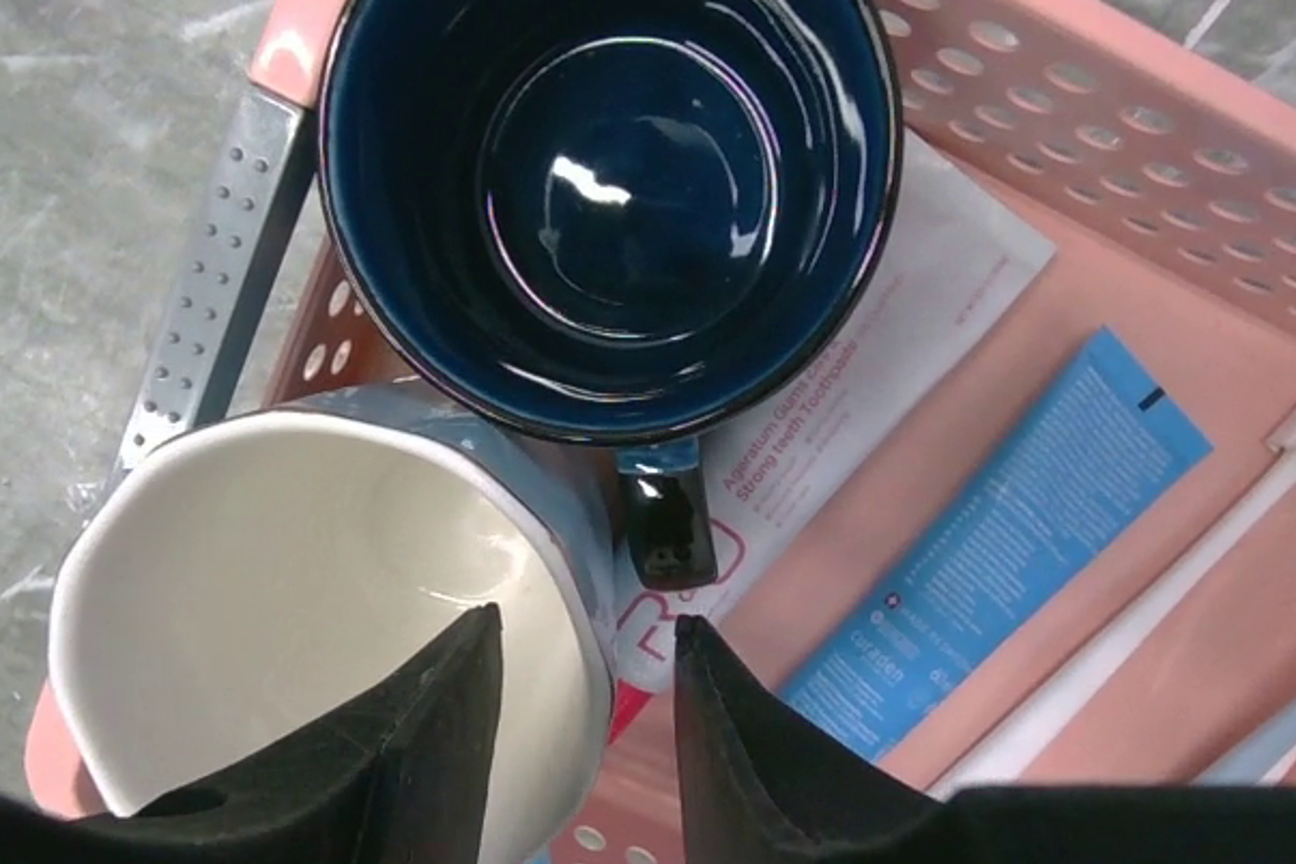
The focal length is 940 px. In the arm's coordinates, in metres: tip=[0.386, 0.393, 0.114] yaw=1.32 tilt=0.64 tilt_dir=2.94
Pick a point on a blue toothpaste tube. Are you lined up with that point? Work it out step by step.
Blue toothpaste tube: pixel (1105, 441)
Spot straight below the gripper: (582, 628)
Error right in the picture ≈ 0.119 m
Error up in the picture ≈ 0.017 m
Picture right, in the arm's axes = (cos(yaw), sin(yaw)) = (cos(1.32), sin(1.32)) = (0.248, 0.969)
Picture up, in the arm's axes = (-sin(yaw), cos(yaw)) = (-0.969, 0.248)
Move = error right × picture right + error up × picture up = 0.119 × (0.248, 0.969) + 0.017 × (-0.969, 0.248) = (0.013, 0.120) m
New position = tip + move = (0.386, 0.393) + (0.013, 0.120) = (0.399, 0.513) m
Distance to move = √(0.013² + 0.120²) = 0.121 m
Lined up (within 0.02 m)? 0.121 ≥ 0.02, so no
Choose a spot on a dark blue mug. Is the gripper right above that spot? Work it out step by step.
Dark blue mug: pixel (611, 166)
Spot straight below the gripper: (582, 628)
Error right in the picture ≈ 0.000 m
Error up in the picture ≈ 0.081 m
Picture right, in the arm's axes = (cos(yaw), sin(yaw)) = (cos(1.32), sin(1.32)) = (0.248, 0.969)
Picture up, in the arm's axes = (-sin(yaw), cos(yaw)) = (-0.969, 0.248)
Move = error right × picture right + error up × picture up = 0.000 × (0.248, 0.969) + 0.081 × (-0.969, 0.248) = (-0.078, 0.020) m
New position = tip + move = (0.386, 0.393) + (-0.078, 0.020) = (0.308, 0.413) m
Distance to move = √((-0.078)² + 0.020²) = 0.081 m
Lined up (within 0.02 m)? 0.081 ≥ 0.02, so no
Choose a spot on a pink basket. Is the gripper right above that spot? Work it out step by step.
Pink basket: pixel (1275, 263)
Spot straight below the gripper: (582, 628)
Error right in the picture ≈ 0.138 m
Error up in the picture ≈ 0.058 m
Picture right, in the arm's axes = (cos(yaw), sin(yaw)) = (cos(1.32), sin(1.32)) = (0.248, 0.969)
Picture up, in the arm's axes = (-sin(yaw), cos(yaw)) = (-0.969, 0.248)
Move = error right × picture right + error up × picture up = 0.138 × (0.248, 0.969) + 0.058 × (-0.969, 0.248) = (-0.022, 0.148) m
New position = tip + move = (0.386, 0.393) + (-0.022, 0.148) = (0.364, 0.541) m
Distance to move = √((-0.022)² + 0.148²) = 0.150 m
Lined up (within 0.02 m)? 0.150 ≥ 0.02, so no
